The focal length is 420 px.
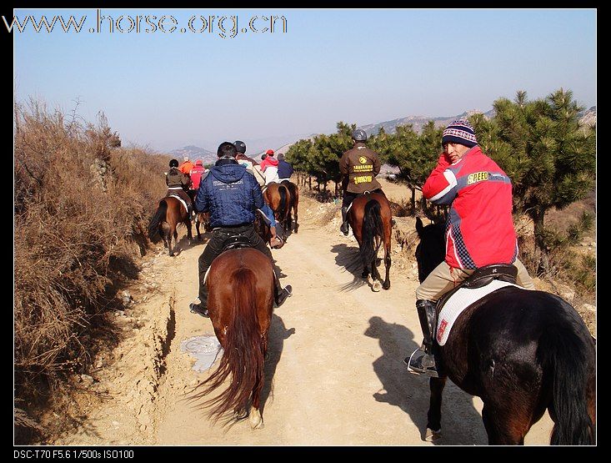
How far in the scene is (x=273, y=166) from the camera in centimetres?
1304

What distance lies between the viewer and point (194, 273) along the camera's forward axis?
9930 mm

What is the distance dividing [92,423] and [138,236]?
8.24 m

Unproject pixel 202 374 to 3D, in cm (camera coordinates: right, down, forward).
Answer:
(-135, 187, 543)

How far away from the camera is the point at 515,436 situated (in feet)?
8.73

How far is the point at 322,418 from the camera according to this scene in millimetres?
4441

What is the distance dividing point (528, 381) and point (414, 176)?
1190 cm

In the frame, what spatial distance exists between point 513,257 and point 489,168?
72 centimetres

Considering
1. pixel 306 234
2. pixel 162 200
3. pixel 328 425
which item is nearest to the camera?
pixel 328 425

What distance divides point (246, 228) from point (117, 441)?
265 centimetres

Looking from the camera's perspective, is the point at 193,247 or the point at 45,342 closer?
the point at 45,342

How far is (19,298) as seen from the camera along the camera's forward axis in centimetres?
431

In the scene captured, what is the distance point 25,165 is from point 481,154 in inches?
270

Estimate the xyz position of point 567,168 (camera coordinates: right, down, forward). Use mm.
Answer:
(5502, -1314, 8750)

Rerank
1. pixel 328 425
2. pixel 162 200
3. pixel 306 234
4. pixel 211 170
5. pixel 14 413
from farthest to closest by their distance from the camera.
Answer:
1. pixel 306 234
2. pixel 162 200
3. pixel 211 170
4. pixel 328 425
5. pixel 14 413

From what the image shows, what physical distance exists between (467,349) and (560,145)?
7.37m

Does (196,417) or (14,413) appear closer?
(14,413)

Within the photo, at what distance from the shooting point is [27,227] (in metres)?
5.17

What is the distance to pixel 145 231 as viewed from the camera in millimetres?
12430

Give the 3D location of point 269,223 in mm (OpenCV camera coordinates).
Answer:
(-510, -107, 5926)

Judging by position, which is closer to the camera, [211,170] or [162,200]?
[211,170]

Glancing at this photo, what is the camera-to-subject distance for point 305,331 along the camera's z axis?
21.7ft

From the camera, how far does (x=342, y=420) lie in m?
4.40
